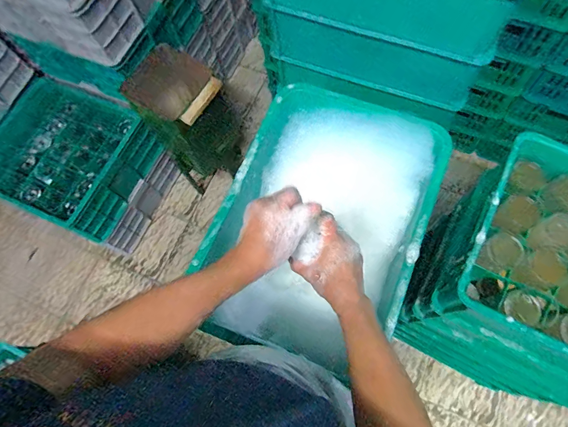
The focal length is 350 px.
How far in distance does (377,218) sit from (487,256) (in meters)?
0.23

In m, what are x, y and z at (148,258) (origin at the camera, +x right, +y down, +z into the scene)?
(-0.601, 0.209, 1.603)

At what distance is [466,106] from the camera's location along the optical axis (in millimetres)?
1330

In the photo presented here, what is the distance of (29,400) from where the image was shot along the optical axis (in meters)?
0.31

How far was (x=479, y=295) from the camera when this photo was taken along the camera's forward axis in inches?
24.83

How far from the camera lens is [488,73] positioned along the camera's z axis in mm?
1205

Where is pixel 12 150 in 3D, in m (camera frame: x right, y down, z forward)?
(-1.008, -0.230, 1.403)

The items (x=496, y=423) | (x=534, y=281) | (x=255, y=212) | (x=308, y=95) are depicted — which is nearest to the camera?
(x=255, y=212)

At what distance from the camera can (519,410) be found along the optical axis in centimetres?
122.8

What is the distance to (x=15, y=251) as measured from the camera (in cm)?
165.3

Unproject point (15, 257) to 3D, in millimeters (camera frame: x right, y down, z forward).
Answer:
(-1200, 207, 1654)

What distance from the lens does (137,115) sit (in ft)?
4.54

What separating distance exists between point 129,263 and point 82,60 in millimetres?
807

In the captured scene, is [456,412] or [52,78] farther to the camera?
[52,78]

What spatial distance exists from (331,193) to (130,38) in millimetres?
942

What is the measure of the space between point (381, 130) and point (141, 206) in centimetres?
115.5

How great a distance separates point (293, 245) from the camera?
0.47 metres

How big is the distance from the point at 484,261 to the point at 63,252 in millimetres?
1683

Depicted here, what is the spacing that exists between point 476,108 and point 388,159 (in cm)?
85.5

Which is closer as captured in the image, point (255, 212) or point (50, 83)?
point (255, 212)

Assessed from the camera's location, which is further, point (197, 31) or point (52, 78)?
point (197, 31)

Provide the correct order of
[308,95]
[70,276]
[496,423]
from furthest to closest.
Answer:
1. [70,276]
2. [496,423]
3. [308,95]

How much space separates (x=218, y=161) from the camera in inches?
67.84
